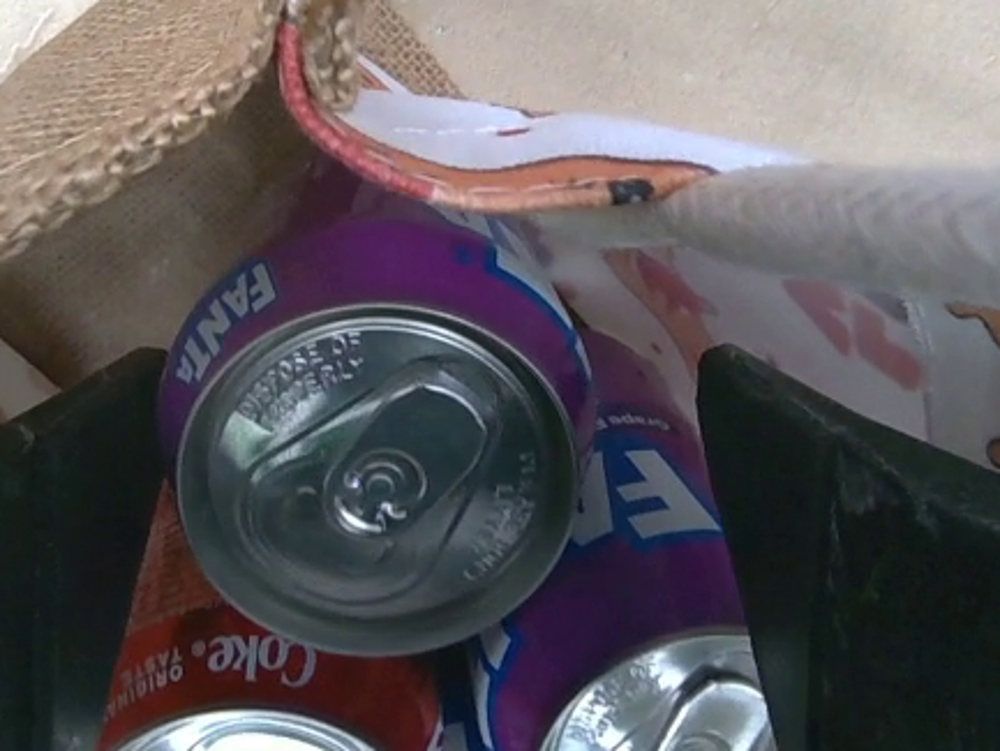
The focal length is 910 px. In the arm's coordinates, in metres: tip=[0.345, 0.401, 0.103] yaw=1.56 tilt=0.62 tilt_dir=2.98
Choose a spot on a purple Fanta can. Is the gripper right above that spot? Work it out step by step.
Purple Fanta can: at (615, 685)
Going straight down, the gripper lands at: (435, 364)
Gap right in the image ≈ 0.024 m
Gap up in the image ≈ -0.045 m
Image right, in the arm's axes = (cos(yaw), sin(yaw)) = (cos(1.56), sin(1.56)) = (0.011, 1.000)
Image up, in the arm's axes = (-sin(yaw), cos(yaw)) = (-1.000, 0.011)
Move = gap right × image right + gap up × image up = 0.024 × (0.011, 1.000) + (-0.045) × (-1.000, 0.011) = (0.045, 0.024) m
Target = tip + move = (0.345, 0.401) + (0.045, 0.024) = (0.390, 0.425) m
Length of the move = √(0.045² + 0.024²) = 0.051 m
Lined up (within 0.02 m)? 0.051 ≥ 0.02, so no
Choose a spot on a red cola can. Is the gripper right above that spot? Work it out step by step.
Red cola can: at (225, 712)
Going straight down, the gripper lands at: (435, 364)
Gap right in the image ≈ -0.035 m
Gap up in the image ≈ -0.042 m
Image right, in the arm's axes = (cos(yaw), sin(yaw)) = (cos(1.56), sin(1.56)) = (0.011, 1.000)
Image up, in the arm's axes = (-sin(yaw), cos(yaw)) = (-1.000, 0.011)
Move = gap right × image right + gap up × image up = -0.035 × (0.011, 1.000) + (-0.042) × (-1.000, 0.011) = (0.042, -0.035) m
Target = tip + move = (0.345, 0.401) + (0.042, -0.035) = (0.387, 0.366) m
Length of the move = √(0.042² + (-0.035)²) = 0.055 m
Lined up (within 0.02 m)? 0.055 ≥ 0.02, so no
